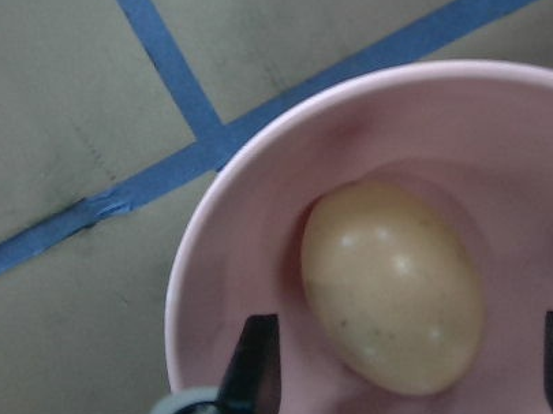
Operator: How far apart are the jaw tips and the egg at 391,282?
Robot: roughly 0.7 inches
